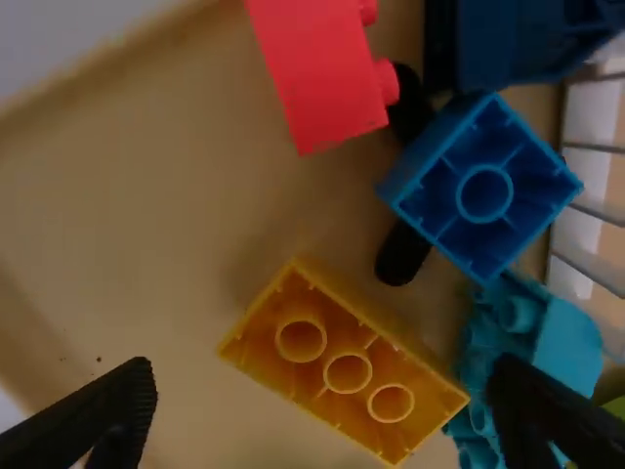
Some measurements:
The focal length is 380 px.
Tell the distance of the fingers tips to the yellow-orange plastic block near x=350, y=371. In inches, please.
Approx. 0.8 inches.
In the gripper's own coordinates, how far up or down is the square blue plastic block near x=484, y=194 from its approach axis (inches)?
Up 1.6 inches.
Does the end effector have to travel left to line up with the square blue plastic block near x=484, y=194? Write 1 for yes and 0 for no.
0
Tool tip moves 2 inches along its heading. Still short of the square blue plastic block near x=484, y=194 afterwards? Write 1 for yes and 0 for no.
0
